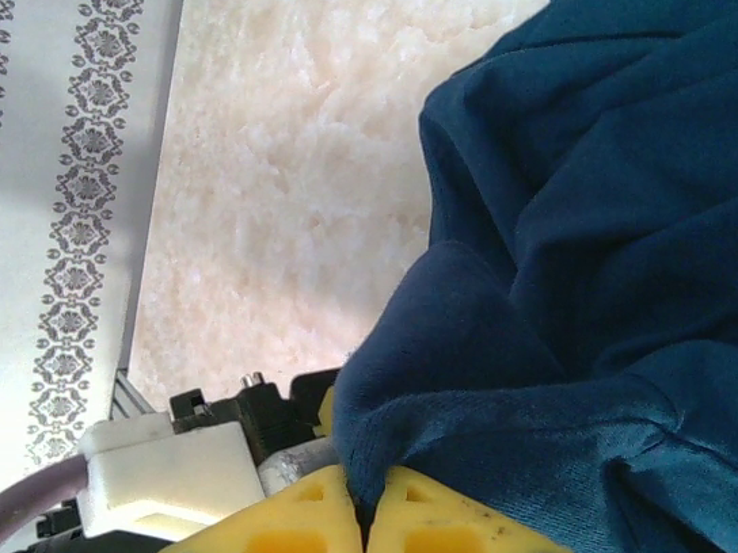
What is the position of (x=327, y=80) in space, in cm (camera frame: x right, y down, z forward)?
(-3.2, -15.2, 41.9)

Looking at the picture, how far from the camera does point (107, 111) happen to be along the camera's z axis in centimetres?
67.8

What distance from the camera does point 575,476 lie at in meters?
0.119

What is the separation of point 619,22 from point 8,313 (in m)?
0.711

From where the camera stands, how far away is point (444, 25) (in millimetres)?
332

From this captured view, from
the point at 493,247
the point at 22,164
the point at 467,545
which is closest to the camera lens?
the point at 467,545

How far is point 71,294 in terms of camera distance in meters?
0.689

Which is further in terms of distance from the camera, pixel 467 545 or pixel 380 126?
pixel 380 126

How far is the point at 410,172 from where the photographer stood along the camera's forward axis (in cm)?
34.2

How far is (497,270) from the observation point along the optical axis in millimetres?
263

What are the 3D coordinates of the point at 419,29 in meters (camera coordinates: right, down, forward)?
(0.033, -0.159, 0.348)

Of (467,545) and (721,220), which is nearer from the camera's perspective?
(467,545)

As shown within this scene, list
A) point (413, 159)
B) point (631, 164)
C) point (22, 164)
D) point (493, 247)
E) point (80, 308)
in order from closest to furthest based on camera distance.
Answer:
point (631, 164) → point (493, 247) → point (413, 159) → point (22, 164) → point (80, 308)

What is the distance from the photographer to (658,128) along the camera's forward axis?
0.205m

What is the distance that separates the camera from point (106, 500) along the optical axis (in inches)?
5.78

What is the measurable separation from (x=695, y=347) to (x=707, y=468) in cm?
3.9

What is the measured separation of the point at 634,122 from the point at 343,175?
21.9 centimetres

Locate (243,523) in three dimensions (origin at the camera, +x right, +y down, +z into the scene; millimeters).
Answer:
(-17, 33, 70)

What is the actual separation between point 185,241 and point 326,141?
0.874ft

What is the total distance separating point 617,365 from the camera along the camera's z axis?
0.652ft

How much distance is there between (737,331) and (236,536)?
0.611ft

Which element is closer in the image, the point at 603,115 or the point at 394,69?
the point at 603,115

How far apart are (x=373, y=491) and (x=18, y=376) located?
74.5 centimetres
